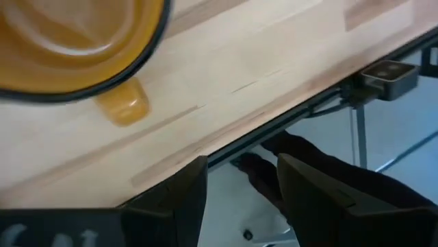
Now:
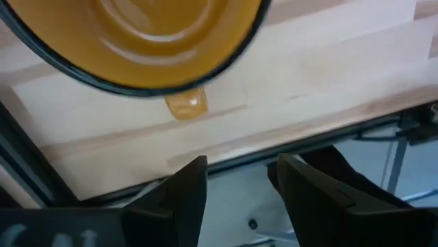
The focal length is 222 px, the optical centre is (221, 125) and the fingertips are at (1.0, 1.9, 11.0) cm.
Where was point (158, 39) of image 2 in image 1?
[93, 50]
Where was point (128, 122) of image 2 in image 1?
[77, 147]
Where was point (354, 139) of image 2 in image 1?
[306, 117]
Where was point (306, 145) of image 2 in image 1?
[265, 132]
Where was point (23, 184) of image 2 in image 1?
out of view
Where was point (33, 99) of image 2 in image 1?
out of view
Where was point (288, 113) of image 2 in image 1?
[239, 105]
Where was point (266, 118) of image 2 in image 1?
[219, 114]
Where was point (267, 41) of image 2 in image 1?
[196, 41]
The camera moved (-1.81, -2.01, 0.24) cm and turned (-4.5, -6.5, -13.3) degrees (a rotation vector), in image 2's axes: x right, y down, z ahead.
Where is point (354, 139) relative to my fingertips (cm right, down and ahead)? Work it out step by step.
In image 1: (306, 117)
Lens distortion: small
Without the rotation = (306, 117) rotated by (4.5, 6.5, 13.3) degrees = (338, 123)
Parallax in x = 338 − 354 = -16 px
Pixels from centre = 338 − 221 = 117 px
Depth = (focal length × move right − pixels from centre × move ahead) ÷ parallax = (222 × (-1.81) − 117 × 0.24) ÷ (-16) = (-401.82 − 28.08) ÷ (-16) = -429.9 ÷ (-16) = 26.9 cm
Right of the camera = (x − centre x) × depth ÷ focal length = (354 − 221) × 26.9 ÷ 222 = 16.1 cm
Down from the camera = (y − centre y) × depth ÷ focal length = (139 − 125) × 26.9 ÷ 222 = 1.7 cm
From the fingertips = (right, down, depth) − fingertips = (16.1, 1.7, 26.9) − (1.0, 1.9, 11.0) = (15.1, -0.2, 15.9) cm
Would the fingertips close on that exact spot? no
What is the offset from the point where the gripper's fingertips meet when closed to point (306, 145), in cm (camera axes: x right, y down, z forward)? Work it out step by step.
In image 1: (265, 132)
Lens distortion: small
Without the rotation = (265, 132) rotated by (4.5, 6.5, 13.3) degrees = (291, 128)
Parallax in y = 128 − 145 = -17 px
Pixels from centre = 128 − 125 = 3 px
Depth = (focal length × move down − pixels from centre × move ahead) ÷ parallax = (222 × (-2.01) − 3 × 0.24) ÷ (-17) = (-446.22 − 0.72) ÷ (-17) = -446.94 ÷ (-17) = 26.3 cm
Right of the camera = (x − centre x) × depth ÷ focal length = (306 − 221) × 26.3 ÷ 222 = 10.1 cm
Down from the camera = (y − centre y) × depth ÷ focal length = (145 − 125) × 26.3 ÷ 222 = 2.4 cm
From the fingertips = (right, down, depth) − fingertips = (10.1, 2.4, 26.3) − (1.0, 1.9, 11.0) = (9.1, 0.5, 15.3) cm
Would the fingertips close on that exact spot? no
